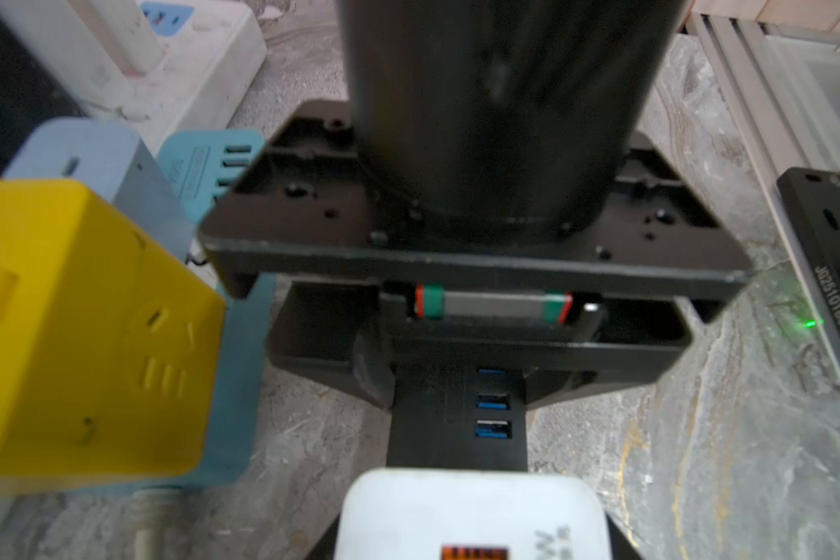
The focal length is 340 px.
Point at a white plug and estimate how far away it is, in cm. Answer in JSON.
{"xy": [465, 510], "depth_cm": 6.3}
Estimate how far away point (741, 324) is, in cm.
18.5
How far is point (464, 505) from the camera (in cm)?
6.4
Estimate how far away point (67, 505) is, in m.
0.125
